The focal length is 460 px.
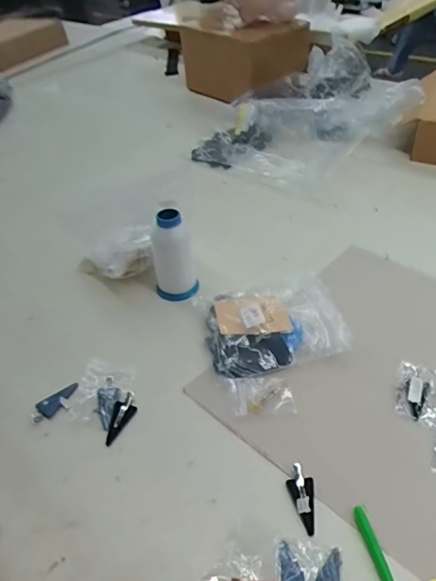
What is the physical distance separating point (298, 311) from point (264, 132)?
1.758 ft

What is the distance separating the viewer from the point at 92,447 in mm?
483

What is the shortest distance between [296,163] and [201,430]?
576mm

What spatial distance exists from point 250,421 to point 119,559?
0.587 feet

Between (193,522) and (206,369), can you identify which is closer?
(193,522)

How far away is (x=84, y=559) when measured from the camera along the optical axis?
0.401 meters

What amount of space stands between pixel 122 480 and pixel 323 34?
3.859ft

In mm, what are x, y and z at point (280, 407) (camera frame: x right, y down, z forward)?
(67, 127, 502)

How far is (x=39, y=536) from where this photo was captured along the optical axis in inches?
16.58

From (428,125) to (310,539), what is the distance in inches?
28.84

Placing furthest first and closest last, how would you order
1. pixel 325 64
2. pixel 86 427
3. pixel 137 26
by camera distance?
pixel 137 26
pixel 325 64
pixel 86 427

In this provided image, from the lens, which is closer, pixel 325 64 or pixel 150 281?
pixel 150 281

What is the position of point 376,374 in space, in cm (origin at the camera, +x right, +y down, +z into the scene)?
(17.8, 9.5, 51.8)

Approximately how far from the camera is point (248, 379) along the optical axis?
1.727 ft

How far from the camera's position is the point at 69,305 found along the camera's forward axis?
2.320 feet

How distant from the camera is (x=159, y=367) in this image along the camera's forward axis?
1.826 ft

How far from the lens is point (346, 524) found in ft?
1.353

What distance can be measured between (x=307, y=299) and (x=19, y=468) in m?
0.378

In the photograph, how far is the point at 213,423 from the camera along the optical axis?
19.54 inches

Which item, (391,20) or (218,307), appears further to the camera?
(391,20)

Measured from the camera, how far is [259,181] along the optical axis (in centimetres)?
87.6

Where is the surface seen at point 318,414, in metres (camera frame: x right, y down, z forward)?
(0.107, 0.133, 0.494)

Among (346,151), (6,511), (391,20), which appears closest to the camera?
(6,511)
